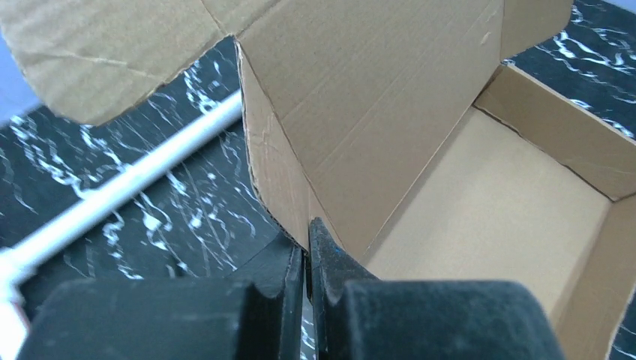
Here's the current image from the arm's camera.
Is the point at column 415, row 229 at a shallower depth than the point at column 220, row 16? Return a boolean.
false
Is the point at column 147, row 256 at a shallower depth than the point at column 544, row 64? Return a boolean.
true
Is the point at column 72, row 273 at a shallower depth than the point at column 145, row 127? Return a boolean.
true
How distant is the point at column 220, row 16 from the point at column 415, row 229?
Around 25.9 centimetres.
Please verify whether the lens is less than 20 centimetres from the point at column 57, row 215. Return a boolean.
false
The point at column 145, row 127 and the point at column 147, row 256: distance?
About 16.8 centimetres.
